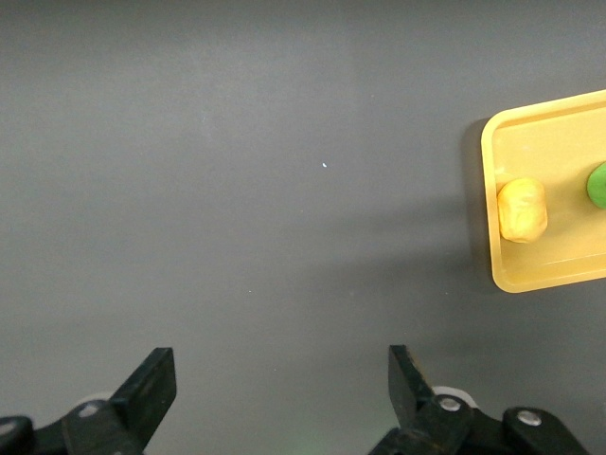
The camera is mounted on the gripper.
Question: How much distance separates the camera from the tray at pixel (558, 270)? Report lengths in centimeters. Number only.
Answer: 55

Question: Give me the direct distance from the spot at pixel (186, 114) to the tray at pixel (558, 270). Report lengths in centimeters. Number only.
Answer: 59

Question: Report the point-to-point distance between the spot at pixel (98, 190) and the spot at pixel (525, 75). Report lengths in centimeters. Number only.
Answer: 63

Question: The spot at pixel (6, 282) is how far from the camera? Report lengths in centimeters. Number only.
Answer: 58

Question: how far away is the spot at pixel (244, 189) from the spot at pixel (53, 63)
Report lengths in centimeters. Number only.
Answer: 31

